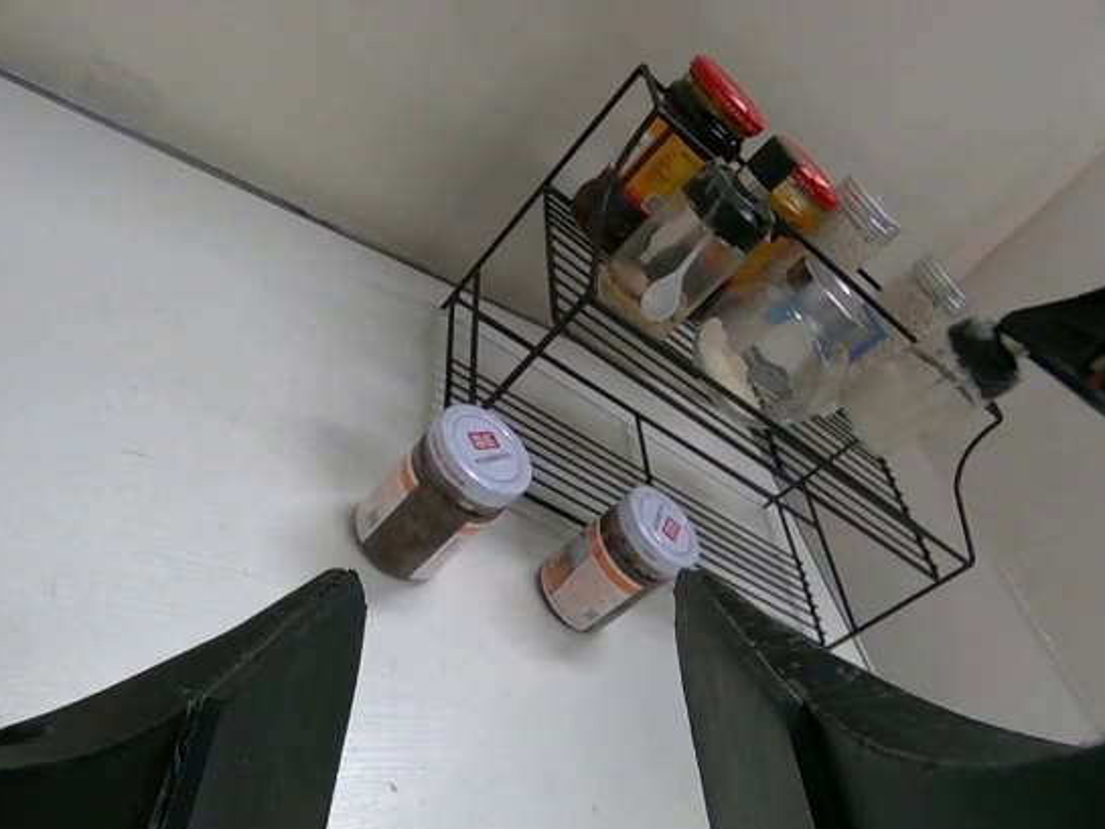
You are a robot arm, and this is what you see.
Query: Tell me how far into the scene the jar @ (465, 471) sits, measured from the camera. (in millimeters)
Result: ~403 mm
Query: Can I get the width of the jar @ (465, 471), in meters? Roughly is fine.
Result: ~0.06 m
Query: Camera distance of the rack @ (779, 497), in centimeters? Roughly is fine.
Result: ~87 cm
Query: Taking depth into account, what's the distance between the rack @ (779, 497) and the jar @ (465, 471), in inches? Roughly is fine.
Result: ~22 in
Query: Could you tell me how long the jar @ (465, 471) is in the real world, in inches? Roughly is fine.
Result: ~4 in
